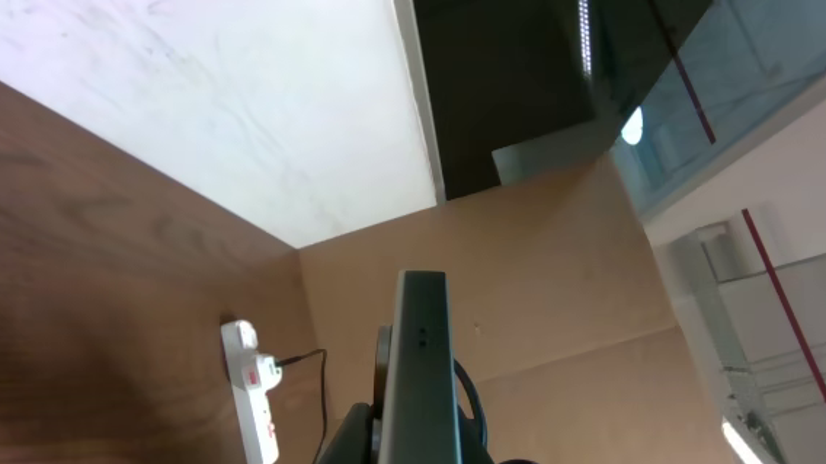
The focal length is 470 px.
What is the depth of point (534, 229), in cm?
105.3
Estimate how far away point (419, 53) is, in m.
0.570
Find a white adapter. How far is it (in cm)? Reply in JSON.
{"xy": [255, 373], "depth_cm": 64.5}
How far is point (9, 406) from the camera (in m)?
0.343
